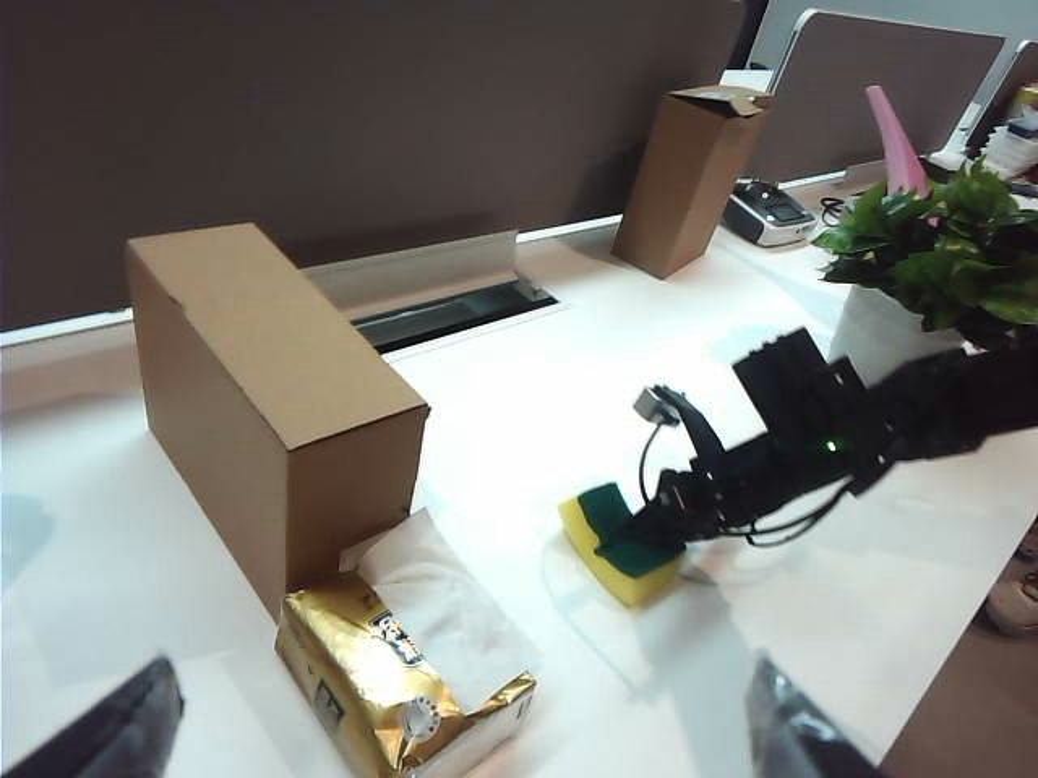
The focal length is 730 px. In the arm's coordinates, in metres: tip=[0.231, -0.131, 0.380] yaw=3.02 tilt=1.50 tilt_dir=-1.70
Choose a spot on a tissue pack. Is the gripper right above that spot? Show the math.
Tissue pack: pixel (394, 720)
Spot straight below the gripper: below the image
Gap right in the image ≈ -0.020 m
Gap up in the image ≈ 0.181 m
Image right, in the arm's axes = (cos(yaw), sin(yaw)) = (cos(3.02), sin(3.02)) = (-0.993, 0.121)
Image up, in the arm's axes = (-sin(yaw), cos(yaw)) = (-0.121, -0.993)
Move = gap right * image right + gap up * image up = -0.020 * (-0.993, 0.121) + 0.181 * (-0.121, -0.993) = (-0.002, -0.182) m
Target = tip + move = (0.231, -0.131) + (-0.002, -0.182) = (0.229, -0.313) m
Length of the move = sqrt((-0.002)^2 + (-0.182)^2) = 0.182 m
Lined up (within 0.02 m)? 0.182 >= 0.02, so no
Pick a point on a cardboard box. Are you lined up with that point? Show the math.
Cardboard box: pixel (289, 430)
Spot straight below the gripper: below the image
Gap right in the image ≈ -0.099 m
Gap up in the image ≈ 0.262 m
Image right, in the arm's axes = (cos(yaw), sin(yaw)) = (cos(3.02), sin(3.02)) = (-0.993, 0.121)
Image up, in the arm's axes = (-sin(yaw), cos(yaw)) = (-0.121, -0.993)
Move = gap right * image right + gap up * image up = -0.099 * (-0.993, 0.121) + 0.262 * (-0.121, -0.993) = (0.067, -0.272) m
Target = tip + move = (0.231, -0.131) + (0.067, -0.272) = (0.298, -0.403) m
Length of the move = sqrt(0.067^2 + (-0.272)^2) = 0.280 m
Lined up (within 0.02 m)? 0.280 >= 0.02, so no
